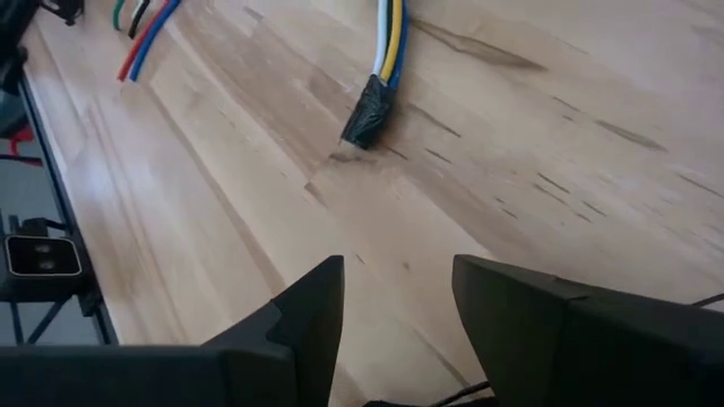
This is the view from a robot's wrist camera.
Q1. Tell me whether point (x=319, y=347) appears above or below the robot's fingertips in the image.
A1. Below.

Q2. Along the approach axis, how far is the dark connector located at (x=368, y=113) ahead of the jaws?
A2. About 96 millimeters.

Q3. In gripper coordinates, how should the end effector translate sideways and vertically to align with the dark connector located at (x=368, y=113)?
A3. 8 millimeters left, 34 millimeters up.

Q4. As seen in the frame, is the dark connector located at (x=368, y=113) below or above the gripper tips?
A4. Above.

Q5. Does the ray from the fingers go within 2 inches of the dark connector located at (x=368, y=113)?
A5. Yes.

